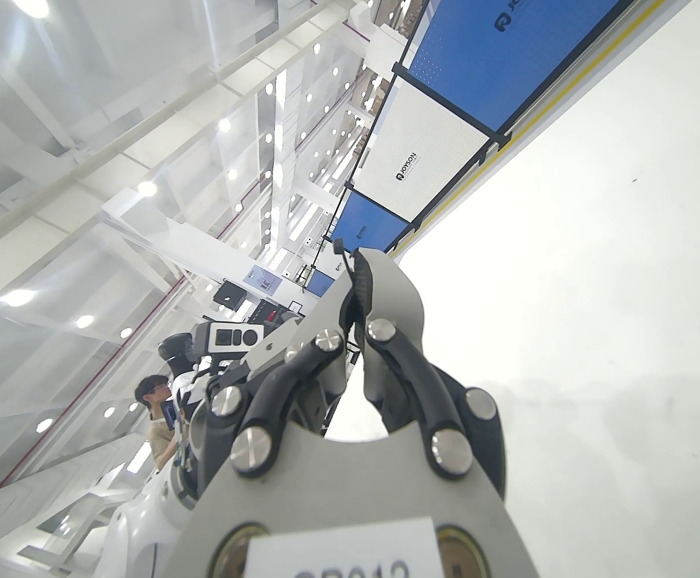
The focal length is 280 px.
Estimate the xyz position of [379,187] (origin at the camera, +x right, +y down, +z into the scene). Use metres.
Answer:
(0.397, -1.227, 3.019)

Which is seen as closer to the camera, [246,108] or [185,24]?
[185,24]

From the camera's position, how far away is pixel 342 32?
7.69 metres

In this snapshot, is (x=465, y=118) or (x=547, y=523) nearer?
(x=547, y=523)

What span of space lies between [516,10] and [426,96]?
28.28 inches

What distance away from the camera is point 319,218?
8181mm

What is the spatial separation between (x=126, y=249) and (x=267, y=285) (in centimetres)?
315.1

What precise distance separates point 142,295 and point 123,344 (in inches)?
50.97

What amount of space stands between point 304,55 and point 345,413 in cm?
944.6

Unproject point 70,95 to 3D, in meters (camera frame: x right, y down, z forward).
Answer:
(-4.802, -3.340, 4.394)

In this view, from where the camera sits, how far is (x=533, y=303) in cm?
24.0

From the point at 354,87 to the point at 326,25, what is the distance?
1.70 metres

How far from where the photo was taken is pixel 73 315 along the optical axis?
5.68 metres

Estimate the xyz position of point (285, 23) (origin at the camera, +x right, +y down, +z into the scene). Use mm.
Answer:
(-1774, -7452, 6792)

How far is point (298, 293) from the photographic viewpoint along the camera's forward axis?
235.22 inches

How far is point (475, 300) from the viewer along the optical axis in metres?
0.33

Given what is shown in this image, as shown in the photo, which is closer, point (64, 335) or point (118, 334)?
point (64, 335)

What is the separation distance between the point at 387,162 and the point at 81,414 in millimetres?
8841

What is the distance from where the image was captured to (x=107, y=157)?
16.126 ft

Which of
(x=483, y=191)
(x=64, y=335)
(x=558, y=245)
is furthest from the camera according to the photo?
(x=64, y=335)

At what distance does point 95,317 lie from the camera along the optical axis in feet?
20.14

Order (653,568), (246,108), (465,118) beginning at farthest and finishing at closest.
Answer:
1. (246,108)
2. (465,118)
3. (653,568)

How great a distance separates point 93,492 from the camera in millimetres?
6560
